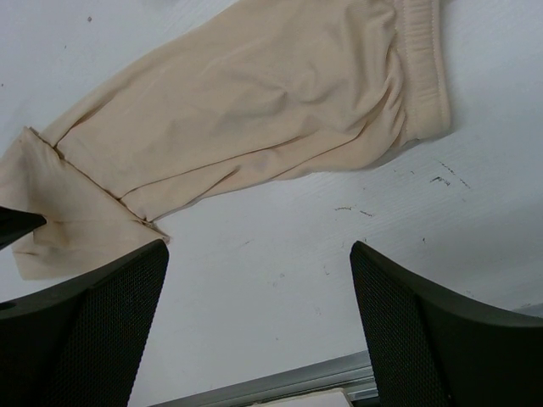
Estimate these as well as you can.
Please report the distance between the lens and the spot at pixel (314, 31). Answer in inches.
=> around 10.7 inches
Please report the distance between the lens and the spot at pixel (279, 285). Answer in inches.
=> around 14.4 inches
Please report the distance between the lens and the spot at pixel (275, 184). Answer in inches.
=> around 13.4 inches
Please report the distance between the lens and the spot at pixel (212, 307). Answer in inches.
=> around 16.3 inches
Please report the distance between the lens and the spot at pixel (277, 215). Answer in inches.
=> around 13.7 inches
Please report the distance between the lens and the spot at pixel (339, 29). Answer in inches.
=> around 9.5 inches
